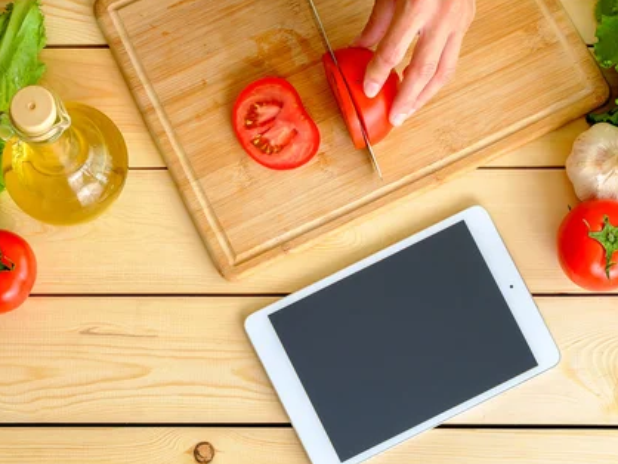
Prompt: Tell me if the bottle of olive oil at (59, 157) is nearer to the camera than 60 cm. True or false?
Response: False.

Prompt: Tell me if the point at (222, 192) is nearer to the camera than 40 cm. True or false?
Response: False.

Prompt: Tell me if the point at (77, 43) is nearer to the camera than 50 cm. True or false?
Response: False.

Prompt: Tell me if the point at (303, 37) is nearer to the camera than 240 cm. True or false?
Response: True.

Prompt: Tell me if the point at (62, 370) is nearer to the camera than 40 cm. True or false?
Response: False.

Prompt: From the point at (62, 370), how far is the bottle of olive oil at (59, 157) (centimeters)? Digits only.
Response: 19.0

